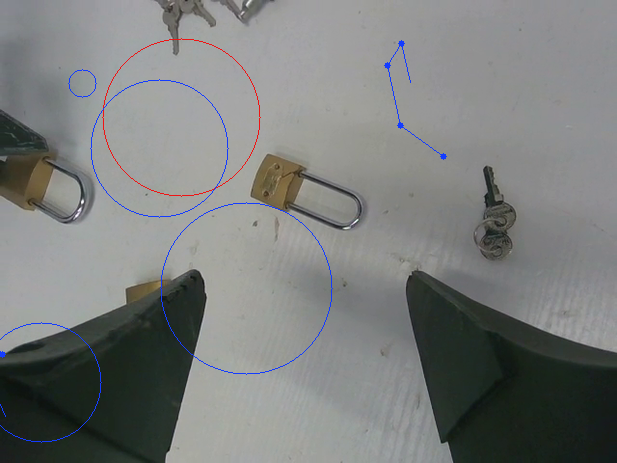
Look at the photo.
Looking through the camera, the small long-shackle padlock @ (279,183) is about 23 centimeters away.
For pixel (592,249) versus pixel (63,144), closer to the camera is pixel (592,249).
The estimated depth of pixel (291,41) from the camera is 25 centimeters.
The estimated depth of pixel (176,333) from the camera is 12 centimeters.
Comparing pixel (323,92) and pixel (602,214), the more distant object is pixel (323,92).
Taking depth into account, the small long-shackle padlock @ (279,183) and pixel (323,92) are 6 centimeters apart.
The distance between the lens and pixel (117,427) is 8 centimeters.
